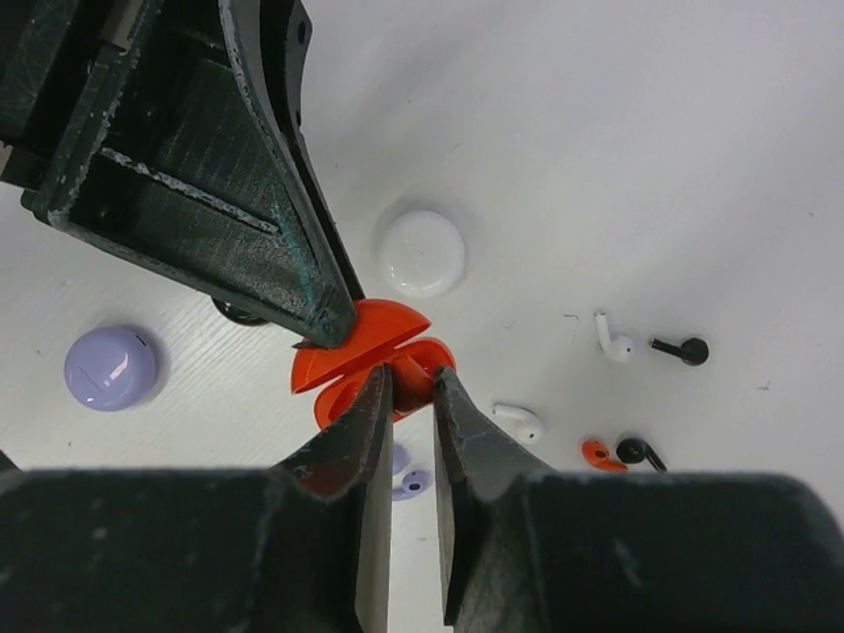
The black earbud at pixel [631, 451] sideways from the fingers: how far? 4.9 inches right
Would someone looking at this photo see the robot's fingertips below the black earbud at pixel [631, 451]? no
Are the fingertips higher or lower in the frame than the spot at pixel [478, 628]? higher
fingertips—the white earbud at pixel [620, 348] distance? ~7.4 inches
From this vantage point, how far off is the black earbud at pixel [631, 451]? ~11.8 inches
